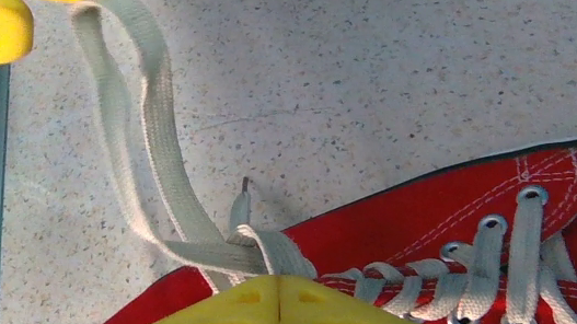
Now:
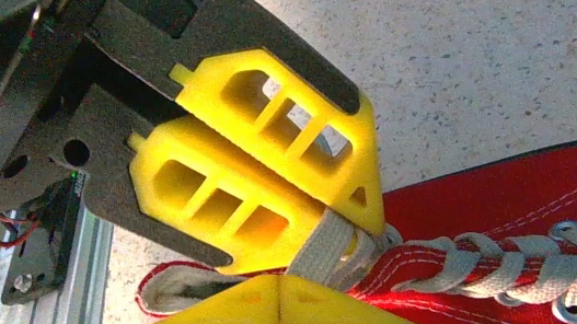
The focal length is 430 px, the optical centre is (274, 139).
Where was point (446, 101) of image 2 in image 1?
[340, 126]
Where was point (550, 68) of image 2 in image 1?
[426, 93]
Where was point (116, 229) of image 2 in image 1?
[3, 283]
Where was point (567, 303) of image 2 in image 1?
[459, 316]
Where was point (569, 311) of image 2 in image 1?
[461, 323]
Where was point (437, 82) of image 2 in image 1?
[331, 108]
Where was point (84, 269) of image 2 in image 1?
out of view
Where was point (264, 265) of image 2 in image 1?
out of view
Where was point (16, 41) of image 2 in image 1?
out of view
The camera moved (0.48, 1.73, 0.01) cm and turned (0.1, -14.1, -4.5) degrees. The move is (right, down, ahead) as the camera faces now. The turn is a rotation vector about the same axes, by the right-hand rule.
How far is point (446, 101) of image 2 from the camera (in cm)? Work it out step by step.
In image 1: (340, 126)
Lens distortion: small
Corrected for the turn = (340, 126) rotated by (-0.1, 14.1, 4.5) degrees = (456, 136)
Parallax in y = 136 - 101 = 35 px
Pixels from centre = 136 - 139 = -3 px
Depth = (focal length * move down - pixels from centre * move ahead) / parallax = (430 * 1.73 - (-3) * 0.01) / 35 = (743.9 - (-0.03)) / 35 = 743.93 / 35 = 21.3 cm
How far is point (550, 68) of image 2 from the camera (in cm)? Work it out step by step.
In image 1: (426, 93)
Lens distortion: small
Corrected for the turn = (426, 93) rotated by (-0.1, 14.1, 4.5) degrees = (563, 106)
Parallax in y = 106 - 68 = 38 px
Pixels from centre = 106 - 139 = -33 px
Depth = (focal length * move down - pixels from centre * move ahead) / parallax = (430 * 1.73 - (-33) * 0.01) / 38 = (743.9 - (-0.33)) / 38 = 744.23 / 38 = 19.6 cm
